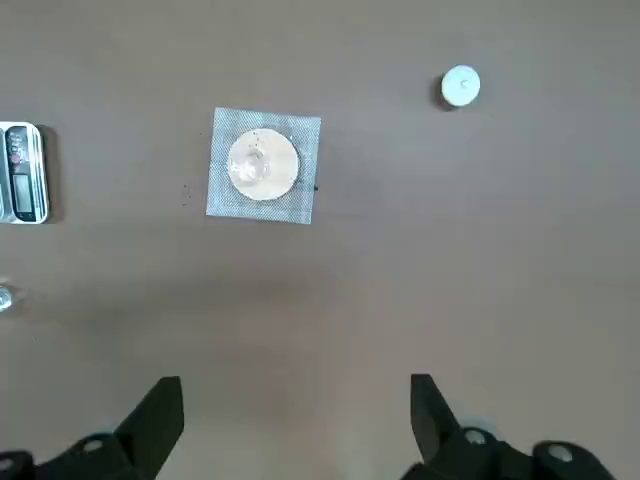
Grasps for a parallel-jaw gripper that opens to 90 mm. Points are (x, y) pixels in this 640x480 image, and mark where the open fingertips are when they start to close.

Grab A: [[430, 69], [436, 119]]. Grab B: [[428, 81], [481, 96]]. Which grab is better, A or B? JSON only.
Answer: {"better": "B", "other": "slips"}

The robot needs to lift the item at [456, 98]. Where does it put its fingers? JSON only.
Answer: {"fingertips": [[441, 68], [467, 111]]}

